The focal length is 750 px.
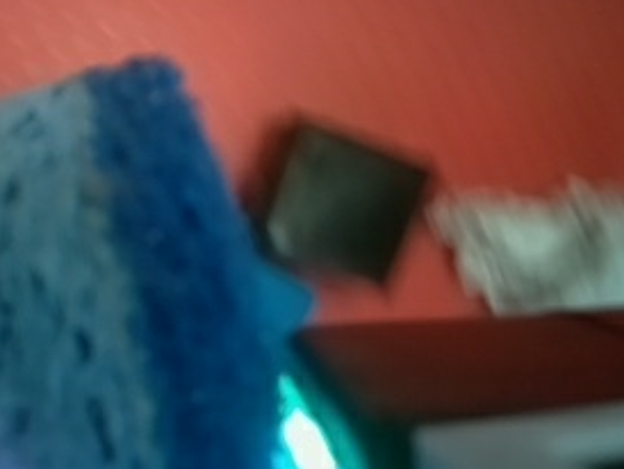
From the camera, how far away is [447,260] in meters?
0.244

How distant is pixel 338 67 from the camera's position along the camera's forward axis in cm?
22.7

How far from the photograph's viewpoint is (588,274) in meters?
0.249

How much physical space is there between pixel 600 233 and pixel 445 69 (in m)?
0.070

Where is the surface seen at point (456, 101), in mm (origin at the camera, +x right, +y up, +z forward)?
(45, 41, 242)

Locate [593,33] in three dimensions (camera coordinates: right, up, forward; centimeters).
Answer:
(9.0, 6.4, 25.6)

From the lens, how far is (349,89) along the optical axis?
229 millimetres

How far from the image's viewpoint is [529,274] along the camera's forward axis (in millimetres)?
245

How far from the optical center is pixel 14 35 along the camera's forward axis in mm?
194

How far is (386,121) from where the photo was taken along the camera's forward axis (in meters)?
0.234

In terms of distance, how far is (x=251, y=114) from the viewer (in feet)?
0.721

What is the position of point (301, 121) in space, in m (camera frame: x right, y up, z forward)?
(-0.002, 0.031, 0.212)

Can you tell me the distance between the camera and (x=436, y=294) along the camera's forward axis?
0.804ft
